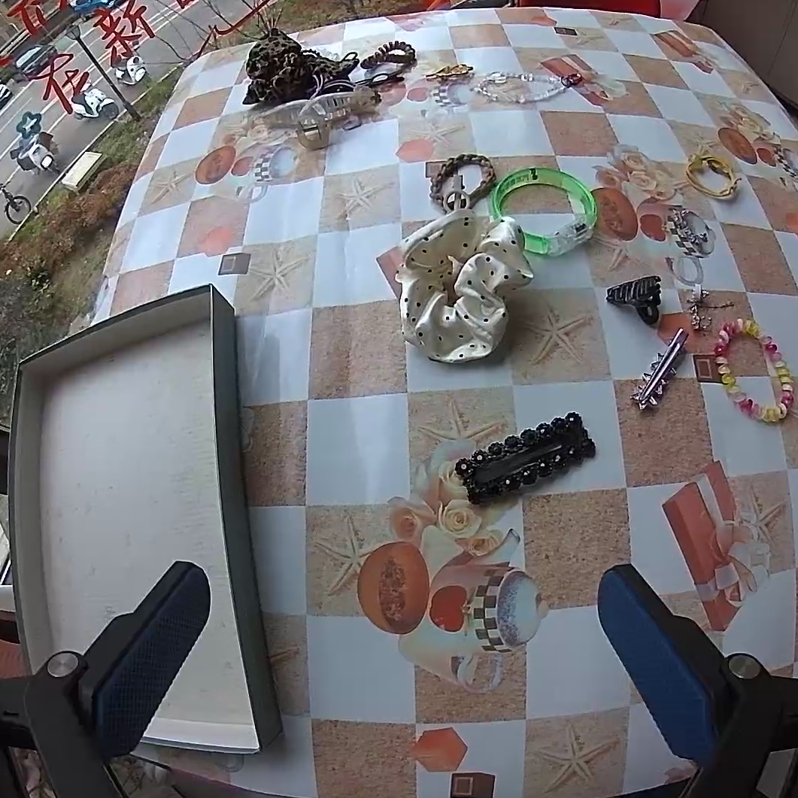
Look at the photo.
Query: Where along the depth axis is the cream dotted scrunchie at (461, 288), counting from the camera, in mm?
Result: Close to 266mm.
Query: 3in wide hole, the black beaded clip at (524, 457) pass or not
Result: Yes.
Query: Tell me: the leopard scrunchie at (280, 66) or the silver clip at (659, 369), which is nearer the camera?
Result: The silver clip, I think.
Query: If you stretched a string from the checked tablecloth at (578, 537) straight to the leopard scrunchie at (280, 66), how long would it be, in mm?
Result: Approximately 505mm.
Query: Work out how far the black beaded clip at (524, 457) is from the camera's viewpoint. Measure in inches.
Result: Roughly 10.3in.
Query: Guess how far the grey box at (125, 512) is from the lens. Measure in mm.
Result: Roughly 289mm from the viewpoint.
